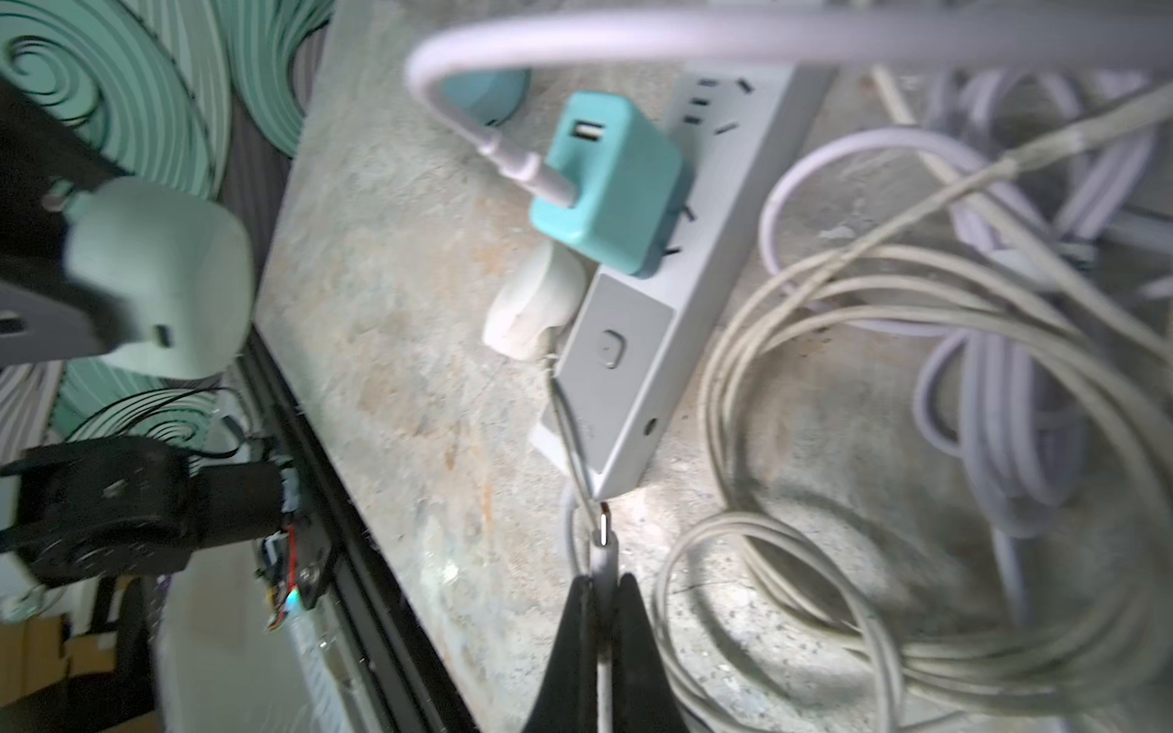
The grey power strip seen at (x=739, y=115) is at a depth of 13.9 cm.
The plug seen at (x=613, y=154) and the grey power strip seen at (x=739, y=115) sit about 5.6 cm from each other.
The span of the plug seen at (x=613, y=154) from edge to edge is 4.9 cm.
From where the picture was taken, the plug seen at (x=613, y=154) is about 11.4 cm away.
